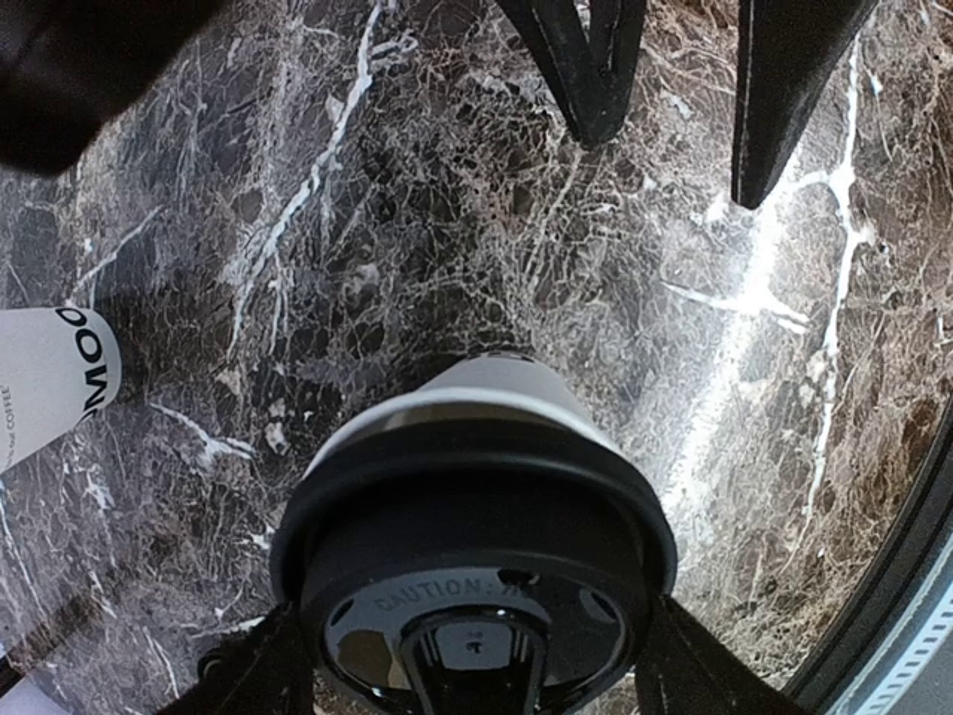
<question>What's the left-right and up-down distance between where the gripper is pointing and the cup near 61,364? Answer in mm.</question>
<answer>199 left / 6 up</answer>
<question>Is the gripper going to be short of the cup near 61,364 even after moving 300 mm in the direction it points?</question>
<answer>No</answer>
